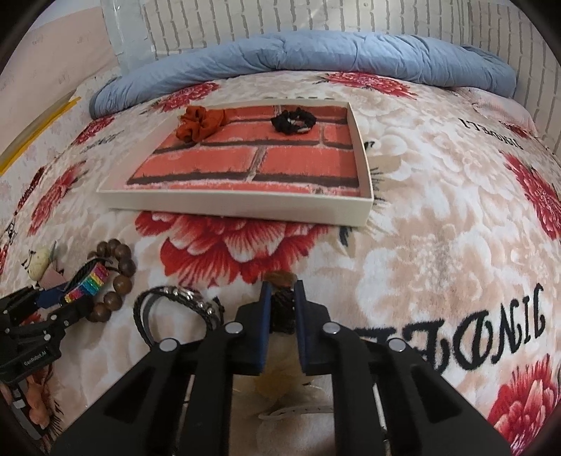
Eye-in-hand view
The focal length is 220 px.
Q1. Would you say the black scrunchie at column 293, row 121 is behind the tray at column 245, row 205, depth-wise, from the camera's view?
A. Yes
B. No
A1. A

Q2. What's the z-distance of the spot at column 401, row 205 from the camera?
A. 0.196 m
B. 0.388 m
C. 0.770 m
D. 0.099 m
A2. A

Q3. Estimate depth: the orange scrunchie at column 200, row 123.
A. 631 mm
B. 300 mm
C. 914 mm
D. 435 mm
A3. B

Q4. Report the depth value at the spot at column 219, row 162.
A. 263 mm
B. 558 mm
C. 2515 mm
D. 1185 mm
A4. A

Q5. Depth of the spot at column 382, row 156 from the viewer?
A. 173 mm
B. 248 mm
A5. B

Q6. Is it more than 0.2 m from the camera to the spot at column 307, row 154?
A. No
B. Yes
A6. B

